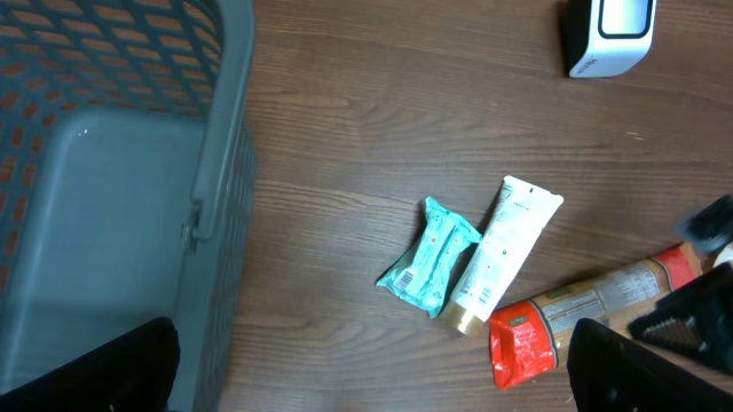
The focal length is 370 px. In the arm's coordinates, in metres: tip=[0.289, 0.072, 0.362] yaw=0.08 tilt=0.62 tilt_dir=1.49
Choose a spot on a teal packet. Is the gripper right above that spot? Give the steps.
Teal packet: pixel (416, 278)
Where the gripper would land: (332, 278)
Gap right in the image ≈ 0.099 m
Gap up in the image ≈ 0.002 m
Image right, in the arm's axes = (cos(yaw), sin(yaw)) = (cos(0.08), sin(0.08)) = (0.997, 0.080)
Image up, in the arm's axes = (-sin(yaw), cos(yaw)) = (-0.080, 0.997)
Move = gap right · image right + gap up · image up = 0.099 · (0.997, 0.080) + 0.002 · (-0.080, 0.997) = (0.099, 0.010) m
New position = tip + move = (0.289, 0.072) + (0.099, 0.010) = (0.388, 0.082) m
Length of the move = √(0.099² + 0.010²) = 0.100 m
Lined up (within 0.02 m)? 0.100 ≥ 0.02, so no
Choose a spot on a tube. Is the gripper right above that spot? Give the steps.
Tube: pixel (528, 205)
Where the gripper would land: (332, 278)
Gap right in the image ≈ 0.241 m
Gap up in the image ≈ 0.093 m
Image right, in the arm's axes = (cos(yaw), sin(yaw)) = (cos(0.08), sin(0.08)) = (0.997, 0.080)
Image up, in the arm's axes = (-sin(yaw), cos(yaw)) = (-0.080, 0.997)
Move = gap right · image right + gap up · image up = 0.241 · (0.997, 0.080) + 0.093 · (-0.080, 0.997) = (0.233, 0.112) m
New position = tip + move = (0.289, 0.072) + (0.233, 0.112) = (0.522, 0.184) m
Length of the move = √(0.233² + 0.112²) = 0.259 m
Lined up (within 0.02 m)? 0.259 ≥ 0.02, so no
